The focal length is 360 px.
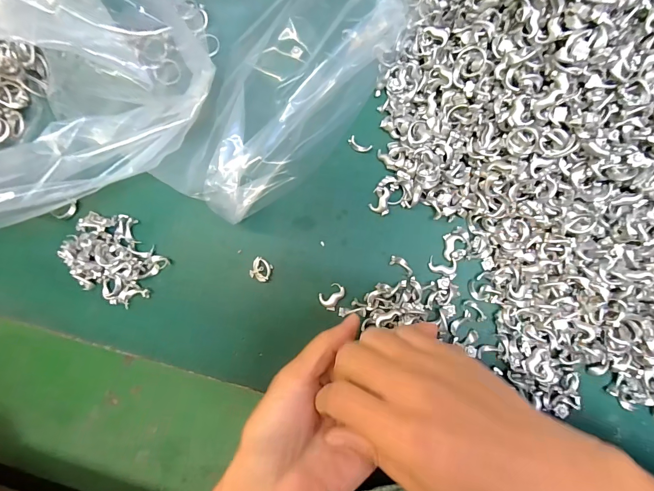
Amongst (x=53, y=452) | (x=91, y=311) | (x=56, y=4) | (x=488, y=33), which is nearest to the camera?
(x=56, y=4)

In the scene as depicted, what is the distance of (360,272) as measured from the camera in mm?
275

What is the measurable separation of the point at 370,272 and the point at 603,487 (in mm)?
169

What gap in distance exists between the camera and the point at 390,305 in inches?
10.50

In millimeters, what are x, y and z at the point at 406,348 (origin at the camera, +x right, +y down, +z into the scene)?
(42, 55, 192)

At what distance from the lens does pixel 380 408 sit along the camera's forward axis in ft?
0.534

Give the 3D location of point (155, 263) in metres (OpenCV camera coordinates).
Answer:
(-0.133, 0.014, 0.280)

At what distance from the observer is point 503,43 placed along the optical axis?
0.790ft

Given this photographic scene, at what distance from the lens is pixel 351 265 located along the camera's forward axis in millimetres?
276

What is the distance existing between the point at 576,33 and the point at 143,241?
1.074 ft

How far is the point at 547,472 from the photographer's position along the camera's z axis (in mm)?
147

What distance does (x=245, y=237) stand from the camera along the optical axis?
0.281 m

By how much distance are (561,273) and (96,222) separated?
13.71 inches

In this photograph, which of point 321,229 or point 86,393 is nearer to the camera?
point 321,229

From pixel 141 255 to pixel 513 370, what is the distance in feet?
0.949

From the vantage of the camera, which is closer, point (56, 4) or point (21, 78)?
point (56, 4)

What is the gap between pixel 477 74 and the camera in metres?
0.251

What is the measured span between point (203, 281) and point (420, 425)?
0.190 meters

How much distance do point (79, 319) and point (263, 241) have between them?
0.155 metres

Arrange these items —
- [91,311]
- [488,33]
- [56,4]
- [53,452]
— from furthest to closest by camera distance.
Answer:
[53,452]
[91,311]
[488,33]
[56,4]

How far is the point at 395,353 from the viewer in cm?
18.8

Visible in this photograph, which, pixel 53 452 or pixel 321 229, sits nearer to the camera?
pixel 321 229

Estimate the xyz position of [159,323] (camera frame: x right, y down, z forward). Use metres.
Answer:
(-0.128, 0.060, 0.276)
